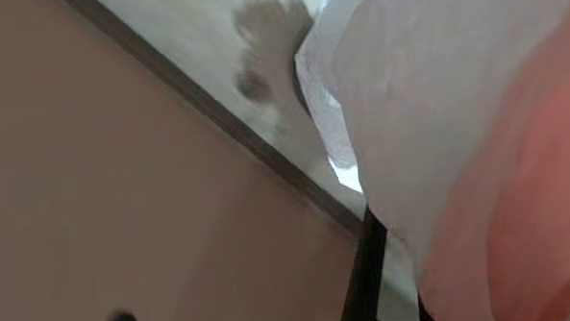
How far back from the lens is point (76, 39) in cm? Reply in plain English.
The range from the camera to point (76, 39) is 97.1cm.
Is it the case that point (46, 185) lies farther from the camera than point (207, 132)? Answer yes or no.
no
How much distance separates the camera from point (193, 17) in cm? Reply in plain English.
Measured from the camera, point (193, 17) is 95.0cm away.
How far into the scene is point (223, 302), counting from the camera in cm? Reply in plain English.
The depth of point (223, 302) is 93.9cm.
